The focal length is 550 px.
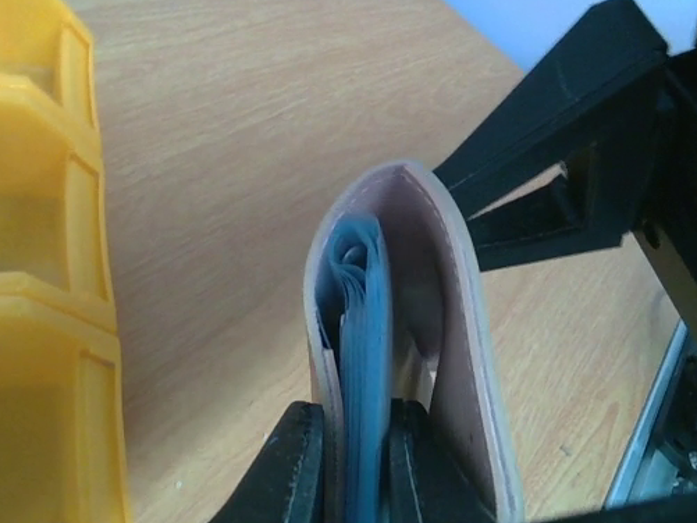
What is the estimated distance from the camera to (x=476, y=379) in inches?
3.03

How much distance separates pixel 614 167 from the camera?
0.391 ft

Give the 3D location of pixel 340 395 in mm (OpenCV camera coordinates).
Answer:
(-1, 21, 88)

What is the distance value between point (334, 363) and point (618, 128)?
0.244 ft

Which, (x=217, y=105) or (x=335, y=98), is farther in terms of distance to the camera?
(x=335, y=98)

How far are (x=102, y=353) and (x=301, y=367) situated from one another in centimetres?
12.3

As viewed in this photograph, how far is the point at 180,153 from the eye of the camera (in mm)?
398

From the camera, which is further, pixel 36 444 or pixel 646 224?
pixel 36 444

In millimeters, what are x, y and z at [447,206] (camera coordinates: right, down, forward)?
(16, -9, 89)

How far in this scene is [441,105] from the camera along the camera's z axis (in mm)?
583

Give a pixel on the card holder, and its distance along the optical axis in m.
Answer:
[465, 327], 0.081 m

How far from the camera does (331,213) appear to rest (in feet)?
0.32

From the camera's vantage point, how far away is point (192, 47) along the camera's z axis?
469 mm

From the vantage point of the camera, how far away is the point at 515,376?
410mm

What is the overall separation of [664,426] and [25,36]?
1.808 feet

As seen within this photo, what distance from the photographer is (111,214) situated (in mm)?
348

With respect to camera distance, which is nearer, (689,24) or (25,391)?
(25,391)

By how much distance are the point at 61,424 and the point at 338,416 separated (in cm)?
22.9
